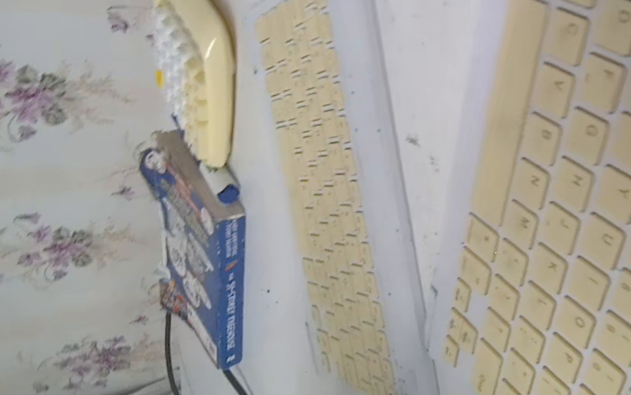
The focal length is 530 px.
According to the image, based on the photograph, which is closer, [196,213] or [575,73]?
[575,73]

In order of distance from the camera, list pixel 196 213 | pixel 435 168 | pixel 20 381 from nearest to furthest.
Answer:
pixel 435 168 < pixel 196 213 < pixel 20 381

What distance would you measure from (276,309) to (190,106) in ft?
0.57

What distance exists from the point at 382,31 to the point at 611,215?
5.70 inches

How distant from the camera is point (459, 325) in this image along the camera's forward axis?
0.25m

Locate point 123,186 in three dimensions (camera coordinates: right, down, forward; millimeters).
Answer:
(-238, -13, 806)

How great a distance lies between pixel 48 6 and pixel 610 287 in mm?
646

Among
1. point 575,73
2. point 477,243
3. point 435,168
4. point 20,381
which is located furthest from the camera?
point 20,381

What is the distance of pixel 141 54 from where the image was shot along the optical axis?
2.321 feet

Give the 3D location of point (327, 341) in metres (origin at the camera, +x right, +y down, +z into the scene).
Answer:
(0.012, 0.097, 0.394)

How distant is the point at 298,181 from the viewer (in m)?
0.37

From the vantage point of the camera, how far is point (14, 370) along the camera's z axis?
3.050 feet

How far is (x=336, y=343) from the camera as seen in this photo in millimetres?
377

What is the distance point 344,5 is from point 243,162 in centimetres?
22.0

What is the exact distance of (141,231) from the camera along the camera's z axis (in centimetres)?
85.8

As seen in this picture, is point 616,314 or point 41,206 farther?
point 41,206

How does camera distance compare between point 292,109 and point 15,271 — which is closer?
point 292,109

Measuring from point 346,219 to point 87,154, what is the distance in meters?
0.53

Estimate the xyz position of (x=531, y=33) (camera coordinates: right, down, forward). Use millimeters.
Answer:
(75, -54, 174)

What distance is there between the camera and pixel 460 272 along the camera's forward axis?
238 millimetres

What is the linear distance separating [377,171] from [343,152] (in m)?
0.04

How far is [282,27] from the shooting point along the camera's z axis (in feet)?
1.14

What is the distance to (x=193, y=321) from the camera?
63.5cm
